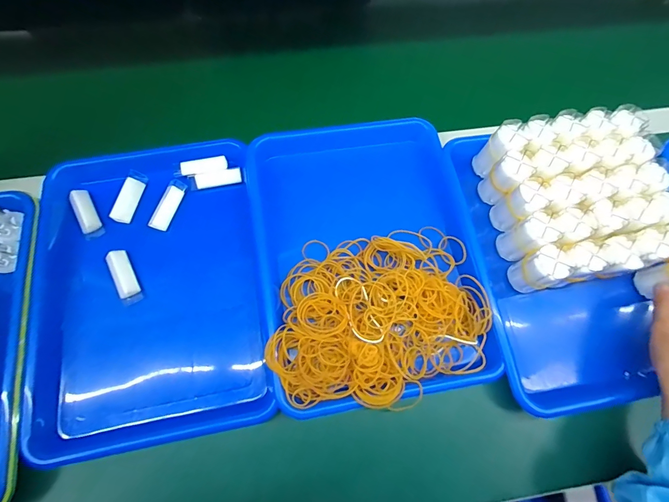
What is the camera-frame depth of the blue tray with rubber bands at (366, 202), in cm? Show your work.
Edge pixels: (297, 130), (355, 408)
Actual size across the view ≈ 33.1 cm
Size in the image = √((355 - 297)² + (408 - 130)²) = 284 px
Focal length ≈ 350 px
Depth = focal length · actual size / size in the image = 350 · 33.1 / 284 = 40.8 cm
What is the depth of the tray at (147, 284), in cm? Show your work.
Edge pixels: (149, 149), (147, 447)
Actual size across the view ≈ 33.8 cm
Size in the image = √((149 - 147)² + (447 - 149)²) = 298 px
Depth = focal length · actual size / size in the image = 350 · 33.8 / 298 = 39.7 cm
